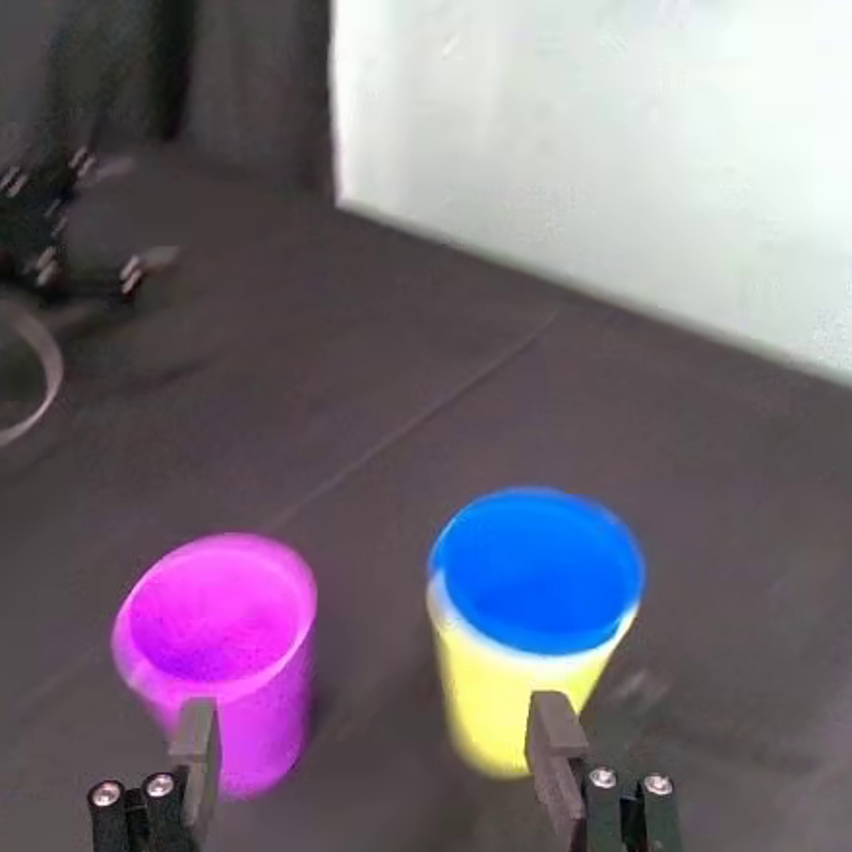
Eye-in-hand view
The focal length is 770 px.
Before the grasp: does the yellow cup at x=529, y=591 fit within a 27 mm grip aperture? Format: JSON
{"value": false}
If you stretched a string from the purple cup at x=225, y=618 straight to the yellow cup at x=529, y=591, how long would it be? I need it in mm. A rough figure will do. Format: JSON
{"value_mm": 115}
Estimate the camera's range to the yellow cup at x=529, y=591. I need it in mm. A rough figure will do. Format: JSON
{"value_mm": 279}
